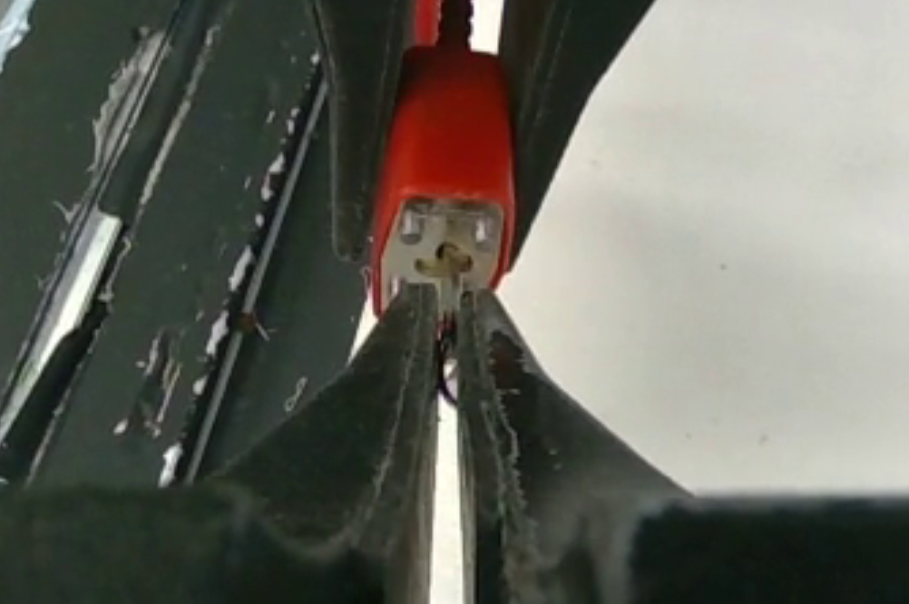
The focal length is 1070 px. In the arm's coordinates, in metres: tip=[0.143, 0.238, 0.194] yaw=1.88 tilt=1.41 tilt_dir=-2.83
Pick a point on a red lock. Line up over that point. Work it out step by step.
Red lock: at (450, 159)
Going straight down, the gripper lands at: (481, 579)
Gap right in the image ≈ 0.001 m
Gap up in the image ≈ 0.019 m
Image right, in the arm's axes = (cos(yaw), sin(yaw)) = (cos(1.88), sin(1.88)) = (-0.304, 0.953)
Image up, in the arm's axes = (-sin(yaw), cos(yaw)) = (-0.953, -0.304)
Move = gap right × image right + gap up × image up = 0.001 × (-0.304, 0.953) + 0.019 × (-0.953, -0.304) = (-0.018, -0.005) m
New position = tip + move = (0.143, 0.238) + (-0.018, -0.005) = (0.125, 0.233) m
Distance to move = √((-0.018)² + (-0.005)²) = 0.019 m
Lined up before the move (within 0.02 m)? 0.019 < 0.02, so yes
